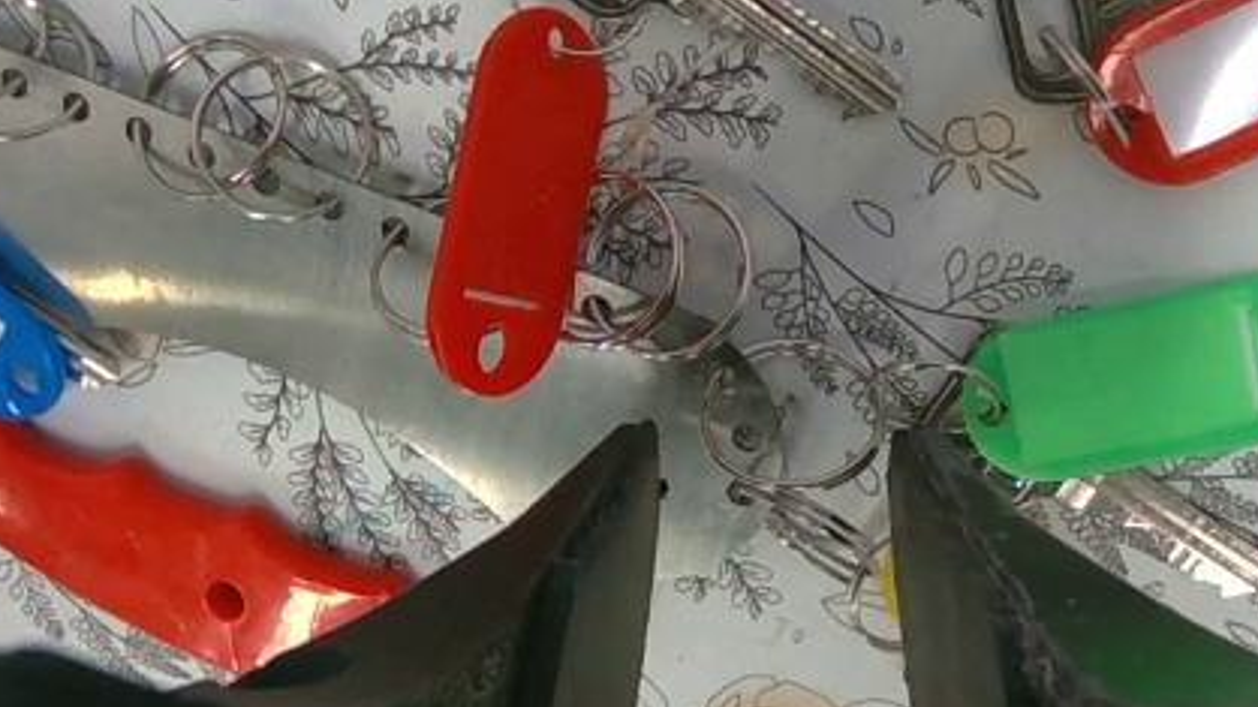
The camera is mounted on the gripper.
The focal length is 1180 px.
**What is the longest measurement of the red-tagged key at (540, 97)?**
4.8 cm

**What's the range from the camera to the red-tagged key at (540, 97)?**
14.5 cm

